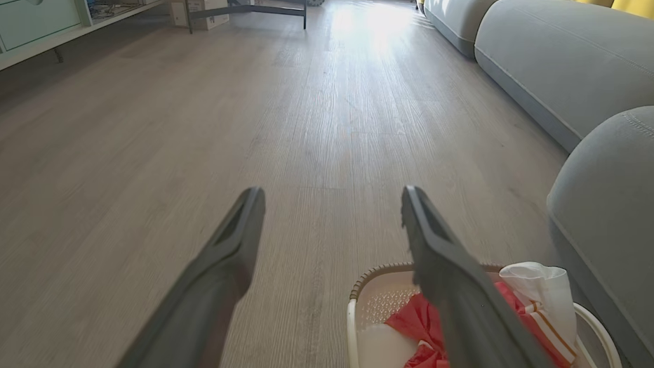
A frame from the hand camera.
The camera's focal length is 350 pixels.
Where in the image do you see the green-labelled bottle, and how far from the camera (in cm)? The camera can't see the green-labelled bottle from here.
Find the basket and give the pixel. (380, 292)
